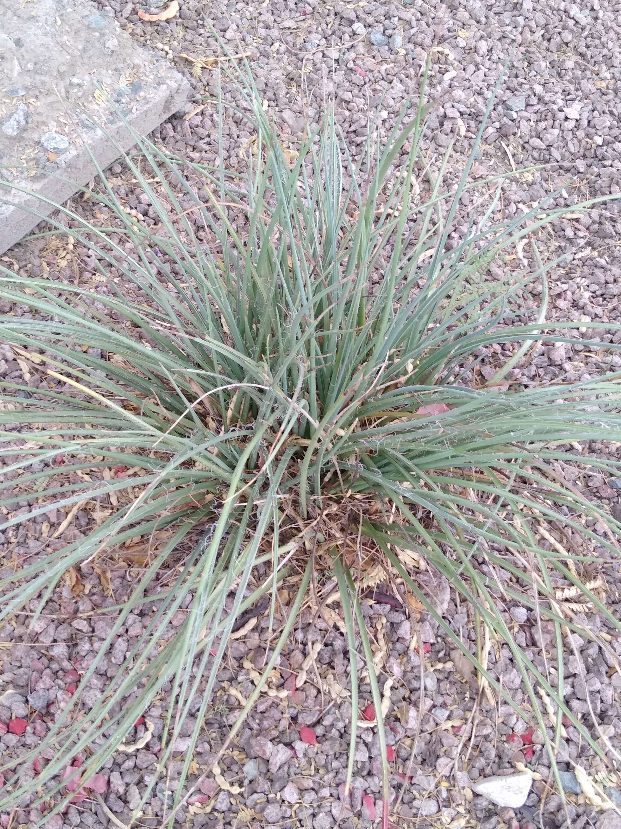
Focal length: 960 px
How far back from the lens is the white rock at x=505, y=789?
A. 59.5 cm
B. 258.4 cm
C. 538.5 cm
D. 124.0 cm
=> D. 124.0 cm
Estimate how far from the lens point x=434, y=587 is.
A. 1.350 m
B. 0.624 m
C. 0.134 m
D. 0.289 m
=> A. 1.350 m
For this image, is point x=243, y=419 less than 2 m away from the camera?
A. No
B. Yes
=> B. Yes
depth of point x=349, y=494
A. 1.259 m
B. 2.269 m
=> A. 1.259 m
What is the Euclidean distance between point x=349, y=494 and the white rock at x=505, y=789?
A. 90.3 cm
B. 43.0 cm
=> B. 43.0 cm
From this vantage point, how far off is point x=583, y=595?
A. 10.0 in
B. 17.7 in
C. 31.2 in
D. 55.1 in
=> D. 55.1 in
